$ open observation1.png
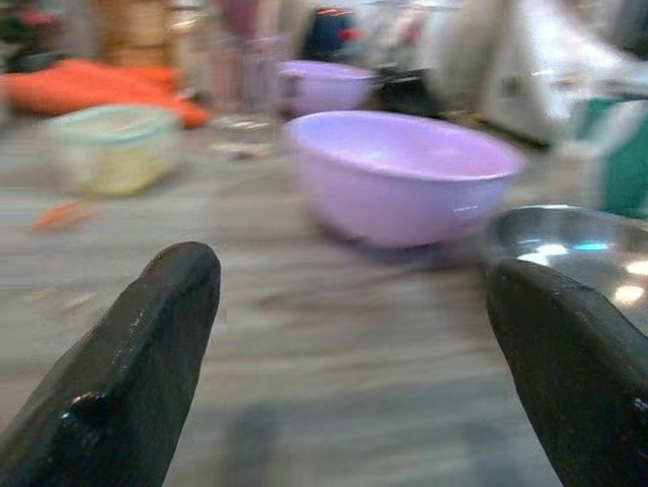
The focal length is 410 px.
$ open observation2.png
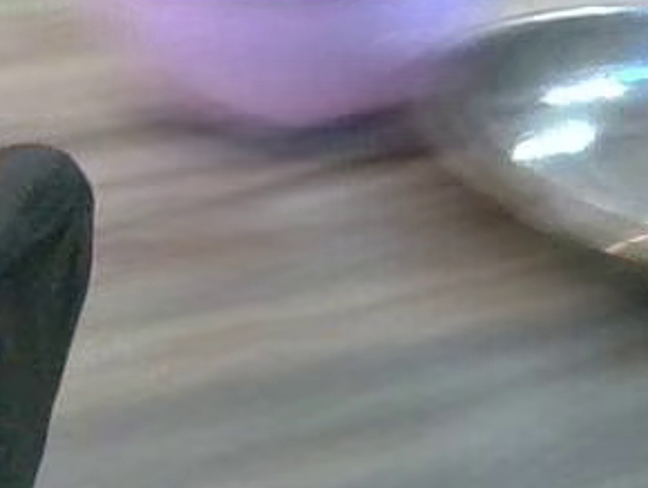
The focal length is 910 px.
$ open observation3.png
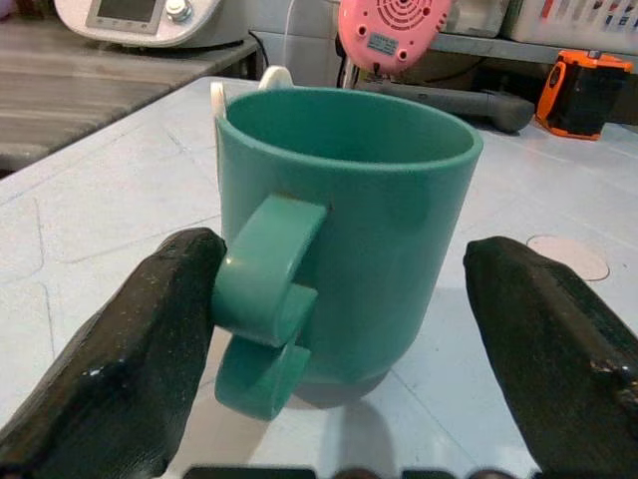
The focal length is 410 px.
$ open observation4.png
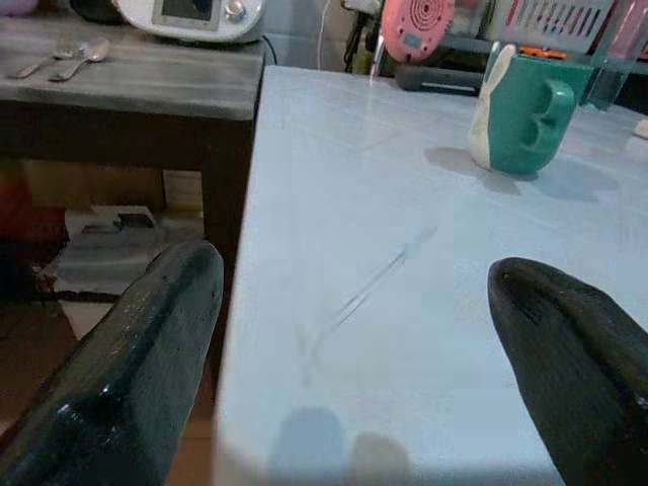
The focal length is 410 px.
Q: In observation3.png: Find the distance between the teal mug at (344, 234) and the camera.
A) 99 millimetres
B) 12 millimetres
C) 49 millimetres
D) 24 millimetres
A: A
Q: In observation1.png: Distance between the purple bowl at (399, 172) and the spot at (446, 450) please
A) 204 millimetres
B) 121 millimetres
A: B
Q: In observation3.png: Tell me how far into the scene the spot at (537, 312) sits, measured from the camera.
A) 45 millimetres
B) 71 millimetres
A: B
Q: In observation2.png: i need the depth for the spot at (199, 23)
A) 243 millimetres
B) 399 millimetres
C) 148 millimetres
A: A
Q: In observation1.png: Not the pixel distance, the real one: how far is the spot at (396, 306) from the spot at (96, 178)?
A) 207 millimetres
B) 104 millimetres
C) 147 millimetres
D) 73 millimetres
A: A
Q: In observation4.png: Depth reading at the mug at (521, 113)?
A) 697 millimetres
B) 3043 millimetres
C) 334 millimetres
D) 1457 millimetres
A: C
